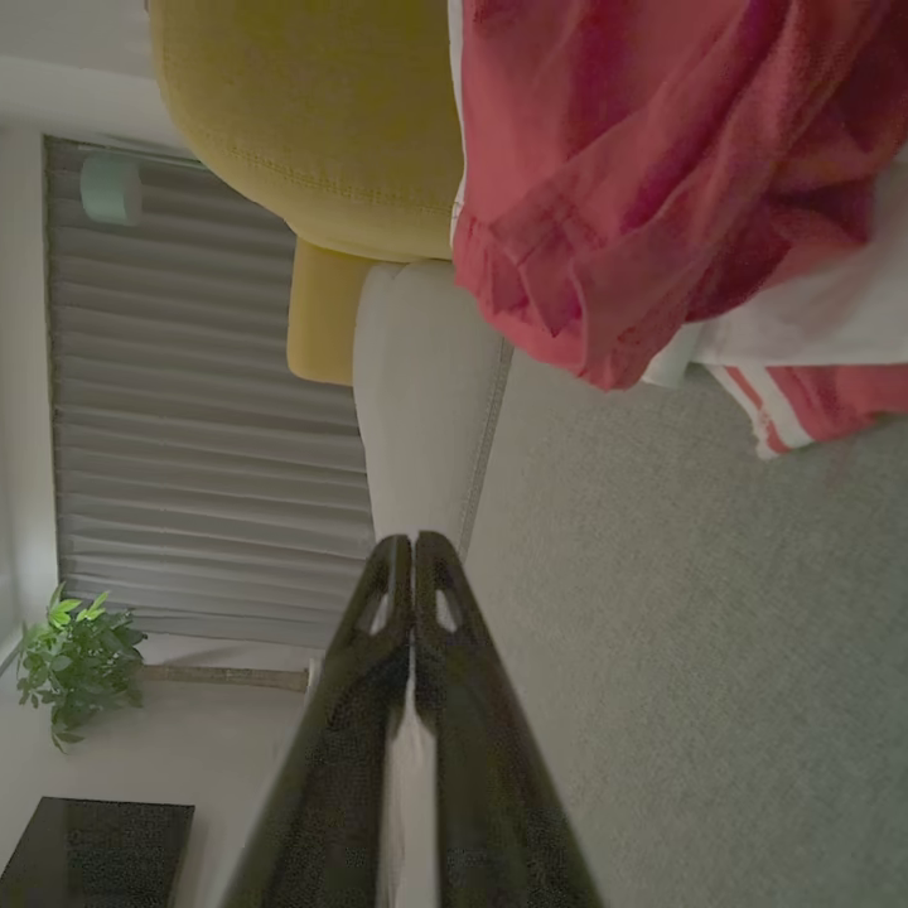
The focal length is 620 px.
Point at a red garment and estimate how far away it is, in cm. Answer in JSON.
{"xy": [684, 128], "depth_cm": 12.0}
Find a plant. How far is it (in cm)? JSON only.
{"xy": [78, 651], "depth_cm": 339.1}
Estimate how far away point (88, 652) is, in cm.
345.1
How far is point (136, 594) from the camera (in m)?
4.26
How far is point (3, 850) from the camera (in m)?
2.71
